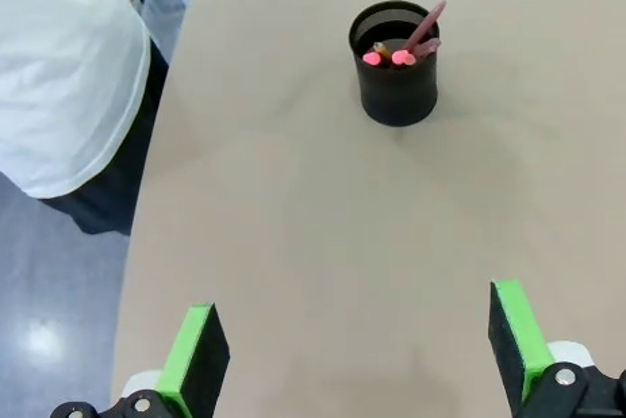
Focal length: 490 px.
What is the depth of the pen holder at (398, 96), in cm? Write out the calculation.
Actual size: about 12.6 cm
Edges: (383, 3), (408, 125)
Apparent size = sqrt((408 - 383)^2 + (125 - 3)^2) = 125 px
Depth = focal length * actual size / apparent size = 490 * 12.6 / 125 = 49.4 cm
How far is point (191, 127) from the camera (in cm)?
54.2
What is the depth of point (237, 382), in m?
0.420
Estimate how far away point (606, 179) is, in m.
0.450
